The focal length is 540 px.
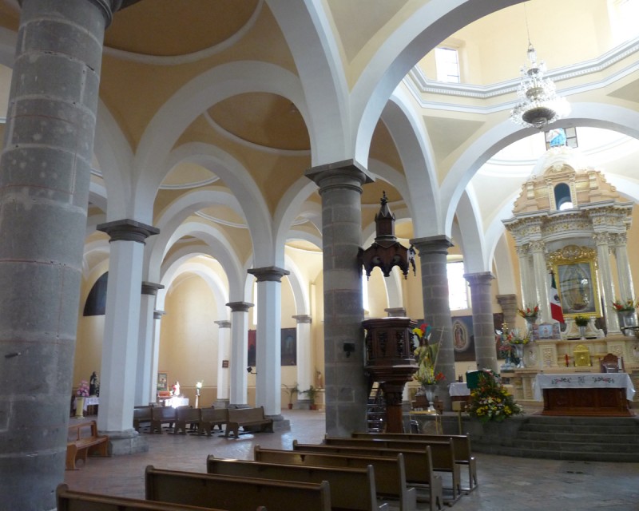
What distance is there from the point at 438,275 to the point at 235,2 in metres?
7.11

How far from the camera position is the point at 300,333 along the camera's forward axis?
77.7 feet

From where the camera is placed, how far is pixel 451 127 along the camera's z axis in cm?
1277

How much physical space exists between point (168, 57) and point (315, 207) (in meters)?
7.59

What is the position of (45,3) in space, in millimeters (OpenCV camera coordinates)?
(-1984, -1828, 3947)

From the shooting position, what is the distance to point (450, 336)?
39.5 feet

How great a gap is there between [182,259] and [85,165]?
58.0ft

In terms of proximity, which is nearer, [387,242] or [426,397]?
[387,242]

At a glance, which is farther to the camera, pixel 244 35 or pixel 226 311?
pixel 226 311

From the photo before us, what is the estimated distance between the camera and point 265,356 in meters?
13.1

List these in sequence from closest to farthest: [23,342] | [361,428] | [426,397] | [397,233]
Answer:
[23,342] < [361,428] < [426,397] < [397,233]

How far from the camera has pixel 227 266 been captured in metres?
18.5

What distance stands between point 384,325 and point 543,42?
33.7 ft

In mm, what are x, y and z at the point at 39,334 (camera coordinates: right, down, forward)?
(-1778, 500, 3455)

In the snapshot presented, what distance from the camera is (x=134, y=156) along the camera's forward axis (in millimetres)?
10250

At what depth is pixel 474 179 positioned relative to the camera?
57.0 feet

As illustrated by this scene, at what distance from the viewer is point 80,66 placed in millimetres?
3973

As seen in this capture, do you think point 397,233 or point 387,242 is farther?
point 397,233

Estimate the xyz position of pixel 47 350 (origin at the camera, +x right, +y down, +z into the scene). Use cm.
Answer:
(-174, 61, 347)

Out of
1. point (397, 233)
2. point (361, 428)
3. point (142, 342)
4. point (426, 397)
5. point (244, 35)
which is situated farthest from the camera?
point (397, 233)

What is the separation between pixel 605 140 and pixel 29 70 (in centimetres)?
1772

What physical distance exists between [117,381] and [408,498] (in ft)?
21.3

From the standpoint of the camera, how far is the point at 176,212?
14.6 metres
